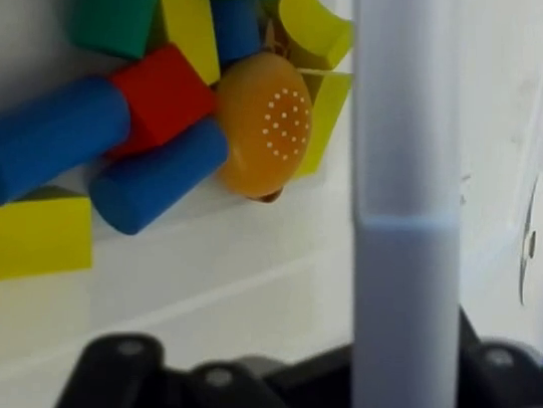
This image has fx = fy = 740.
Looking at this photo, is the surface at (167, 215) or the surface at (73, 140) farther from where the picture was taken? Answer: surface at (167, 215)
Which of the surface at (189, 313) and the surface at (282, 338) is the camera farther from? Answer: surface at (282, 338)
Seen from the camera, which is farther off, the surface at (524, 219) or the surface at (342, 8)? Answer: surface at (524, 219)
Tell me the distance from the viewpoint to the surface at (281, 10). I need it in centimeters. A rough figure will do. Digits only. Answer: 35
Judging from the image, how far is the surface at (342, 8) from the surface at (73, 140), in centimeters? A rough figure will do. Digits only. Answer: 21
